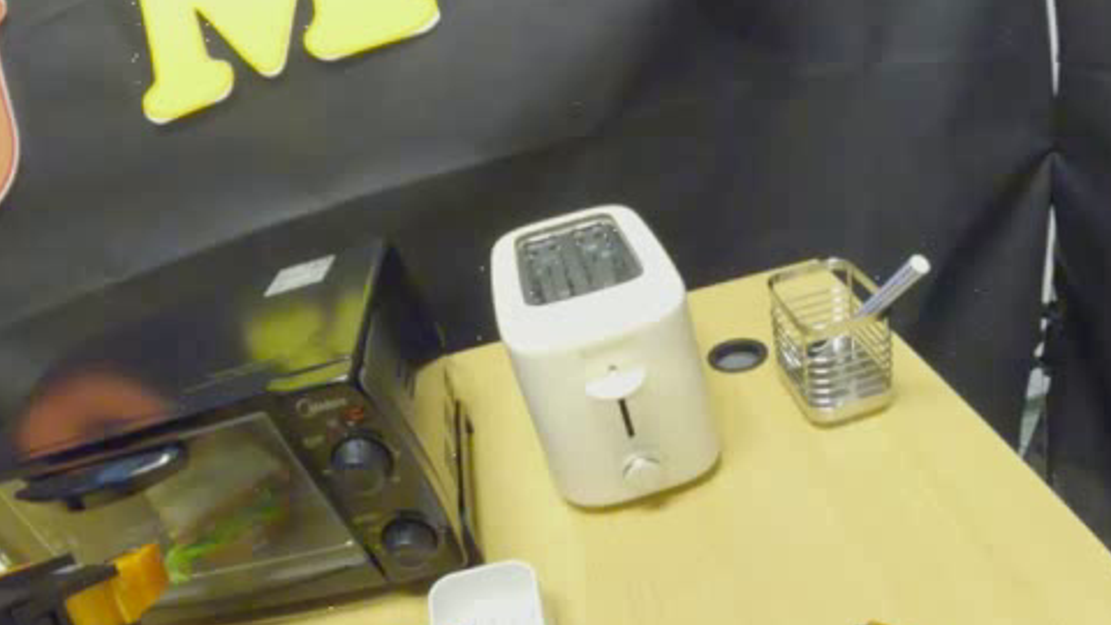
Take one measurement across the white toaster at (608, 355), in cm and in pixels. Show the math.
Actual span ~ 11.7 cm
Endpoints: (519, 381), (693, 331)
Span in the image = sqrt((693 - 519)**2 + (381 - 331)**2) = 181 px
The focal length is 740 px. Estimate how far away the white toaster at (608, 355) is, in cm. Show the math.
Depth = focal length * actual span / span in the image = 740 * 11.7 / 181 = 47.8 cm
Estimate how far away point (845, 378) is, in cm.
54.4
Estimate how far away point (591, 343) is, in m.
0.458
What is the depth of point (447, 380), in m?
0.627
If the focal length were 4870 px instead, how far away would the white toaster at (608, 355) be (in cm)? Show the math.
Depth = focal length * actual span / span in the image = 4870 * 11.7 / 181 = 314.8 cm
